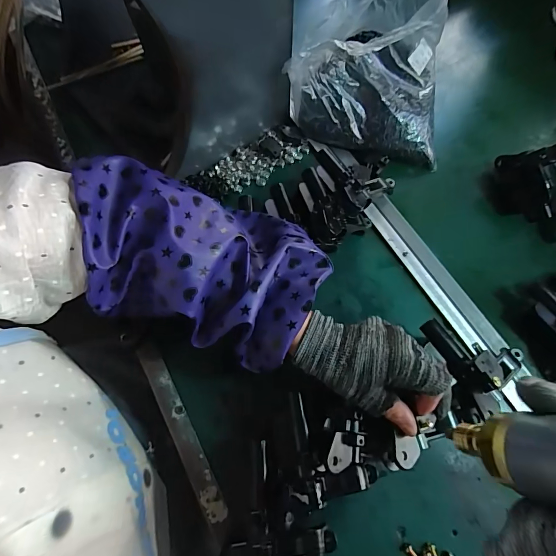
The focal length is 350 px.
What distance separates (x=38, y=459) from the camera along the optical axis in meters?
0.20

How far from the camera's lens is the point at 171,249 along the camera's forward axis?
0.884 feet

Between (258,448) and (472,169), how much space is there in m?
0.43

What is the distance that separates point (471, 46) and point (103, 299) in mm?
654

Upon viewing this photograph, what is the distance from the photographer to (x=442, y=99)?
49.7 centimetres

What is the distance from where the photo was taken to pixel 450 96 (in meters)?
0.50

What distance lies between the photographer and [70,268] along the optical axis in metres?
0.25

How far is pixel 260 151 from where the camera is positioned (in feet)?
1.46

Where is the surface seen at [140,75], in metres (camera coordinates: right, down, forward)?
(-0.179, -0.268, 0.460)

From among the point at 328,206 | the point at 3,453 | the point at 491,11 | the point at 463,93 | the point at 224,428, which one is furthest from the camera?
the point at 491,11

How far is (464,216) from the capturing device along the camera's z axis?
17.69 inches

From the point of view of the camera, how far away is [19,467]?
19.4 cm

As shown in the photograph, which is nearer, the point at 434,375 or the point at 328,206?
the point at 434,375

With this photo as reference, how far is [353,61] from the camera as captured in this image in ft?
1.29

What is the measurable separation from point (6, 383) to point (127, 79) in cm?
41.3

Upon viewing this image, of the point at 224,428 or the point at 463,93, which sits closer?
the point at 224,428

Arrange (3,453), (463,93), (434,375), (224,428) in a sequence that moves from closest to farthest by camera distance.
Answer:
(3,453)
(434,375)
(224,428)
(463,93)

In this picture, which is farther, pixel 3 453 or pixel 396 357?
pixel 396 357

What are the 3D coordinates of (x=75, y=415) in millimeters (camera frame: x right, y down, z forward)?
(-130, 88, 241)

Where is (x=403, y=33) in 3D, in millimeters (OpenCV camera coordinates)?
(126, -245, 336)

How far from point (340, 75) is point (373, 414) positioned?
0.36 m

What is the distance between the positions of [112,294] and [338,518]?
27.1cm

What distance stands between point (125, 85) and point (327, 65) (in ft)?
0.88
